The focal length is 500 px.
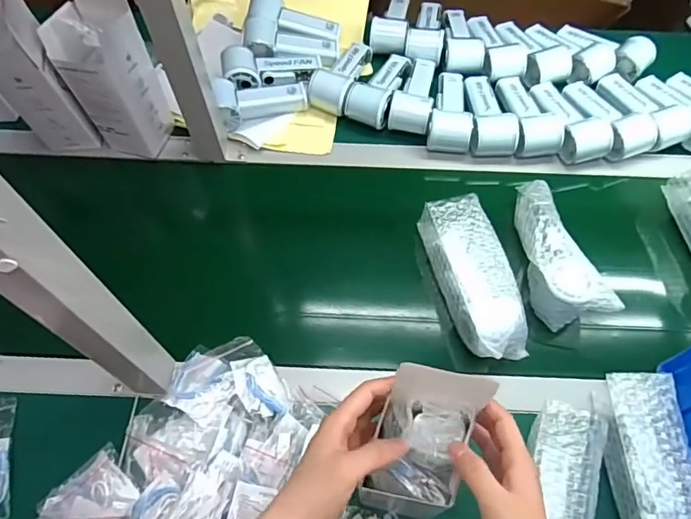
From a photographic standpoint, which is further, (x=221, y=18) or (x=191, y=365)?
(x=221, y=18)

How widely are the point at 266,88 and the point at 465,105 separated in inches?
11.83

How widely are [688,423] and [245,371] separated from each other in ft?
1.532

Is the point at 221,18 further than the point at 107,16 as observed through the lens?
Yes

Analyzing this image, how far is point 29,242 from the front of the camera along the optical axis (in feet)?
1.080

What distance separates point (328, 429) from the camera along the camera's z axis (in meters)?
0.361

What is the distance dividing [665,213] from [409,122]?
38.7 centimetres

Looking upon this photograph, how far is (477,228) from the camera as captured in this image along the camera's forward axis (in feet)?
1.997

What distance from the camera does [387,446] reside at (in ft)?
1.174

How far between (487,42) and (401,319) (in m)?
0.486

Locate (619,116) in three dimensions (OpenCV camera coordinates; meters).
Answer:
(0.399, -0.208, 0.721)

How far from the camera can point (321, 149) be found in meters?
0.746

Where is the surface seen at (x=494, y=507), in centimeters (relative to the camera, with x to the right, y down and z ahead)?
(9.9, 16.3, 32.8)

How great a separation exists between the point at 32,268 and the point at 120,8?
0.405m

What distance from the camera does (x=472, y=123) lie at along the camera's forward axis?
0.700m

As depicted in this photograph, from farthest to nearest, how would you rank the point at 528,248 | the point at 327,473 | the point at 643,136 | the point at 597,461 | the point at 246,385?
1. the point at 643,136
2. the point at 528,248
3. the point at 246,385
4. the point at 597,461
5. the point at 327,473

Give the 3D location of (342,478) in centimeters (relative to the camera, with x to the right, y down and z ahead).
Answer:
(-0.2, 15.0, 34.4)

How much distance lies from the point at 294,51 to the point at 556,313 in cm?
55.1

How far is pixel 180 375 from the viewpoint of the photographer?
57.1cm

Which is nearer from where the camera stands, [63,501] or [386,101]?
[63,501]

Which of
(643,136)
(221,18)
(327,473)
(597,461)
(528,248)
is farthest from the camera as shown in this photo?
(221,18)

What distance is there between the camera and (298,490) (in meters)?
0.342

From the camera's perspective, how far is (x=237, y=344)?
0.603 m
